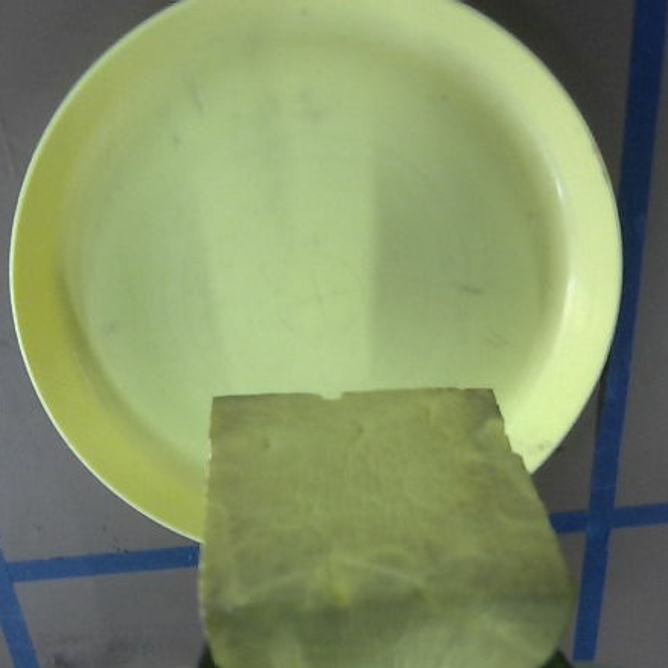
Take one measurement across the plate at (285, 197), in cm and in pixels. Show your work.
Physical span ≈ 19.7 cm
Edges: (13, 305), (609, 183)
Span in the image = √((609 − 13)² + (305 − 183)²) = 608 px
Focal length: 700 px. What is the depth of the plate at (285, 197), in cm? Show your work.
Distance = focal length × physical span ÷ span in the image = 700 × 19.7 ÷ 608 = 22.7 cm
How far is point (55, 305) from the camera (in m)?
0.240
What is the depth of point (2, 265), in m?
0.246
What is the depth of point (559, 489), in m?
0.292
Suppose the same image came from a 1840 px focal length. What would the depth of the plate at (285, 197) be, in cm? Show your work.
Distance = focal length × physical span ÷ span in the image = 1840 × 19.7 ÷ 608 = 59.6 cm
